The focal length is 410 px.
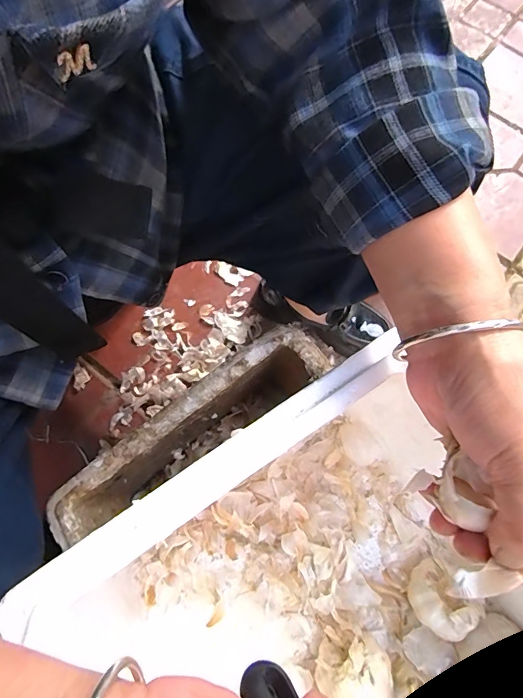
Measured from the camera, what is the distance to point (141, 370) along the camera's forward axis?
68.2 cm

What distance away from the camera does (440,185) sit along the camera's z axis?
19.5 cm

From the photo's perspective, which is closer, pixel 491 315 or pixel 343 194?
pixel 491 315

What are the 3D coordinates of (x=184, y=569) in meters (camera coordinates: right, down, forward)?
(-0.065, 0.184, 0.347)

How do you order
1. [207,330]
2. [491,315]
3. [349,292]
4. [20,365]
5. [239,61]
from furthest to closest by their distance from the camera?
[207,330], [349,292], [20,365], [239,61], [491,315]

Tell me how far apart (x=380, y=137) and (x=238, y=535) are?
12.35 inches

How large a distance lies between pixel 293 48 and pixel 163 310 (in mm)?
531

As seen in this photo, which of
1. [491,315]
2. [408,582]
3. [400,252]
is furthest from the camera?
[408,582]

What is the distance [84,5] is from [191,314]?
0.579 meters

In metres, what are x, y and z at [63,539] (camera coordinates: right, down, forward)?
(-0.181, 0.174, 0.379)

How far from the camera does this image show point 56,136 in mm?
178

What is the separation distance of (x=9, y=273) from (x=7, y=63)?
0.116m

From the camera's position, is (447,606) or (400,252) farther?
(447,606)

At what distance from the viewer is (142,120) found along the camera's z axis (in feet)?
0.895

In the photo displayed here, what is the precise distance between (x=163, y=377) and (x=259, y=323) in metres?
0.184

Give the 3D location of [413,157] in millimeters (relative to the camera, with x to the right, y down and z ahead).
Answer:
(72, -91, 196)

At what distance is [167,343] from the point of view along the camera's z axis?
700 mm

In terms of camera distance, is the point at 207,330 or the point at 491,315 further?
the point at 207,330

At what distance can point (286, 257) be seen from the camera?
1.462ft

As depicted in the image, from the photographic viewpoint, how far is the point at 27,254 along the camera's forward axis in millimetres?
222

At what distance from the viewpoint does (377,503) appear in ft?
1.237

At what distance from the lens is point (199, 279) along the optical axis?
2.423 feet

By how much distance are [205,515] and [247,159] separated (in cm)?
29.8
